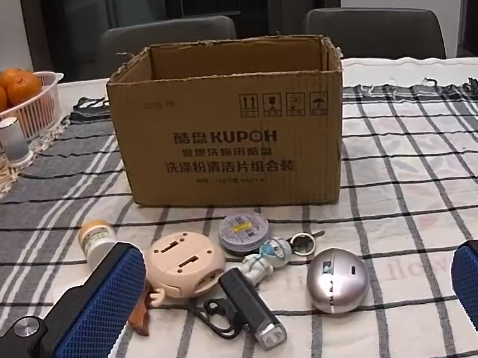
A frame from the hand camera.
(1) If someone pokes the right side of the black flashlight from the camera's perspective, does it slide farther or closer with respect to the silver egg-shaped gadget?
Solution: Farther.
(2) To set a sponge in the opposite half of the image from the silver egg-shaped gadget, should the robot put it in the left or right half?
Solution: Left.
